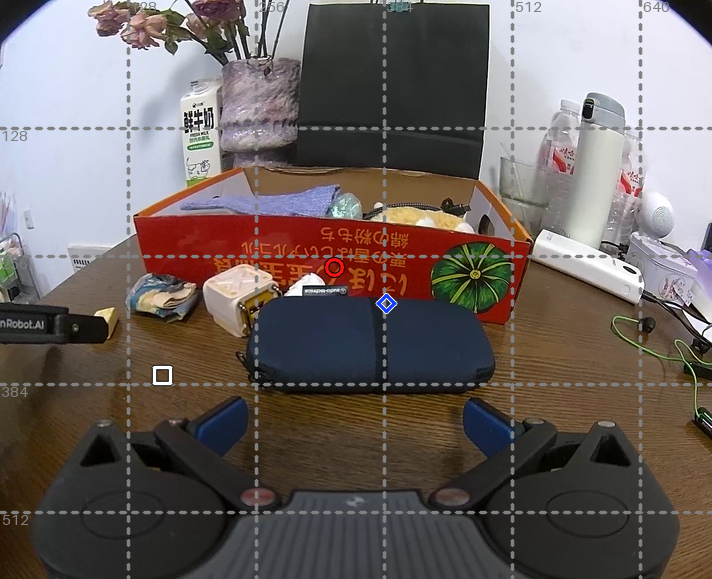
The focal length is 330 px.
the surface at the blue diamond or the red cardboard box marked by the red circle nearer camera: the surface at the blue diamond
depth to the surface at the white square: 18.7 cm
